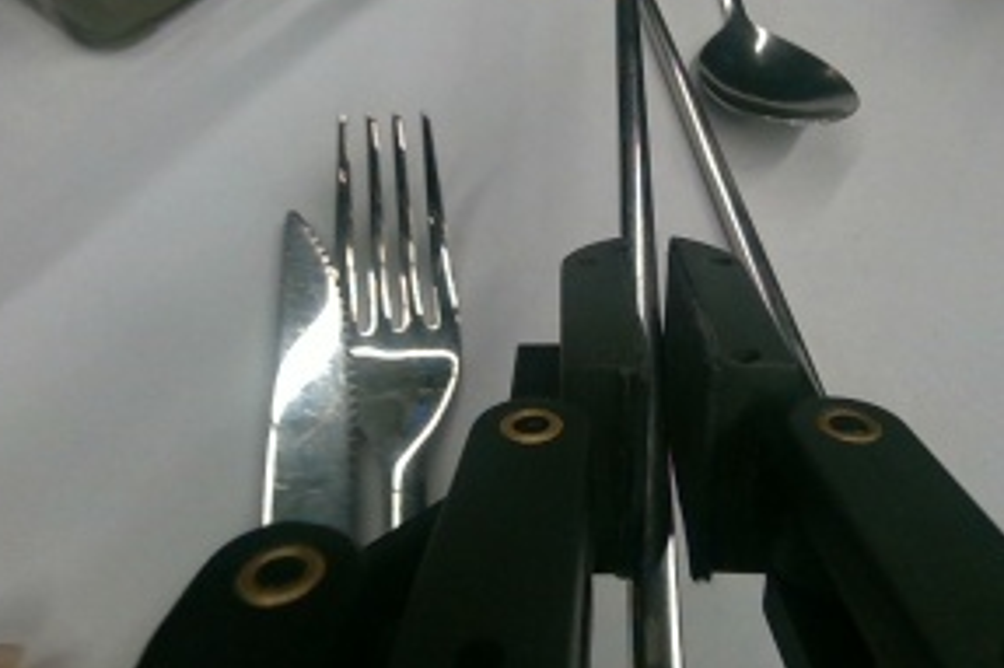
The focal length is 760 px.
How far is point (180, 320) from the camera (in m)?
0.15
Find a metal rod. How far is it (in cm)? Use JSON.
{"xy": [729, 204], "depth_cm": 18.0}
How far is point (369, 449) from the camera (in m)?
0.14
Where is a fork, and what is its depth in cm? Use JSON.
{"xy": [400, 320], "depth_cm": 15.2}
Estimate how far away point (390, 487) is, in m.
0.14
